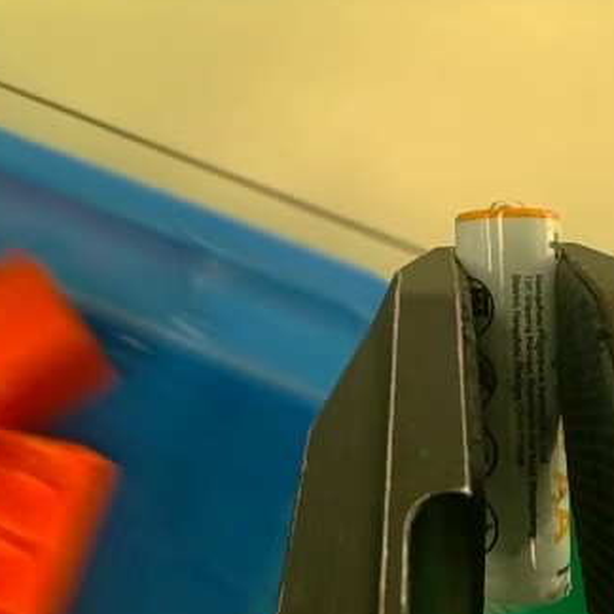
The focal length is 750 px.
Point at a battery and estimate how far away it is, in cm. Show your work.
Position in the image: (506, 245)
Edge pixels: (506, 205), (519, 603)
Size in the image = sqrt((519 - 506)^2 + (603 - 205)^2) = 398 px
True size: about 4.7 cm
Distance = focal length * true size / size in the image = 750 * 4.7 / 398 = 8.9 cm
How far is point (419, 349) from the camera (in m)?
0.069
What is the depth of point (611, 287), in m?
0.077
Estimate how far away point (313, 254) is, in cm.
18.4
